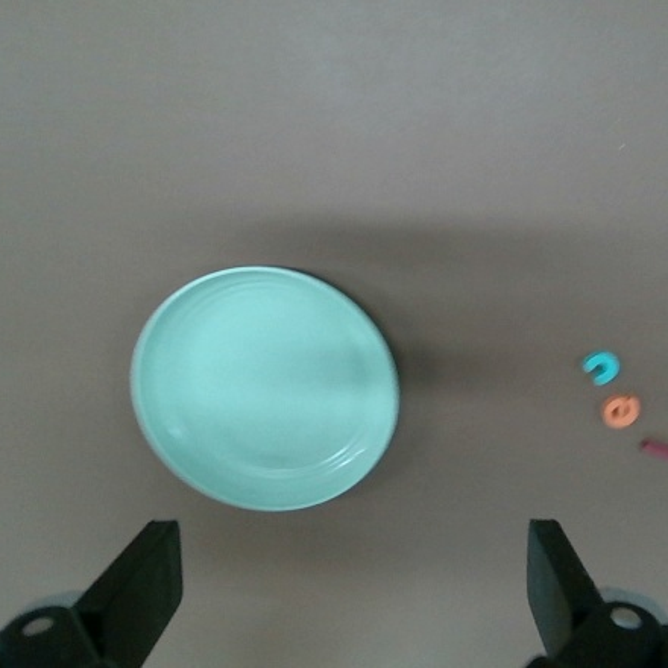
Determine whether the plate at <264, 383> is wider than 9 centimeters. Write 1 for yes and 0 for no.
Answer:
1
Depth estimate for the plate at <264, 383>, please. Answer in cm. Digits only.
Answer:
45.6
